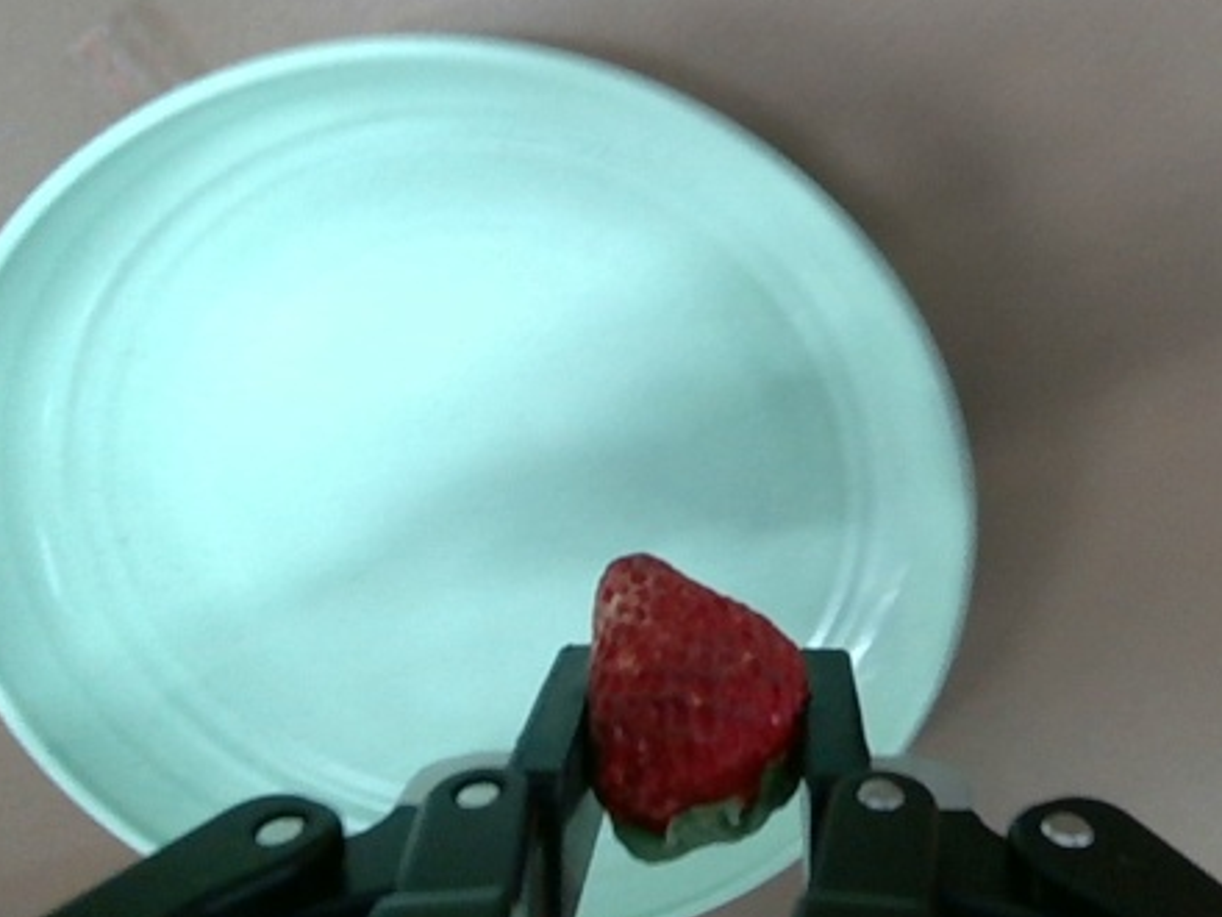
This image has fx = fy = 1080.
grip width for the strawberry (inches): 1.1
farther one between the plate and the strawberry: plate
